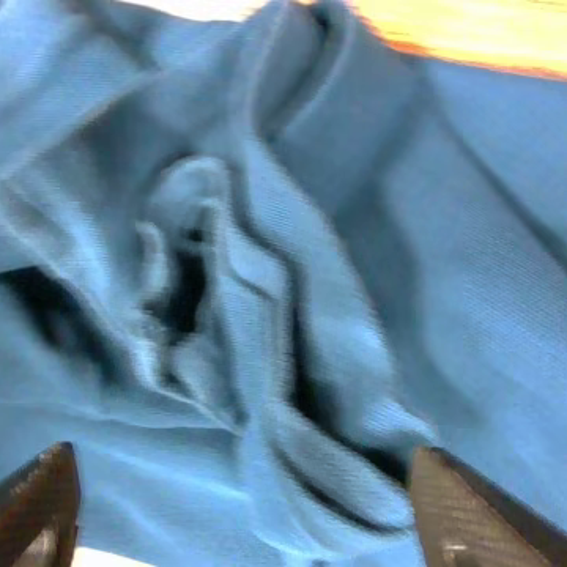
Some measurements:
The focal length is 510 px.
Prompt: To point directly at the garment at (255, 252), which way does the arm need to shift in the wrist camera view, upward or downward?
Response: Up

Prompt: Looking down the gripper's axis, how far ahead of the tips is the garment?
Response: Around 2.7in

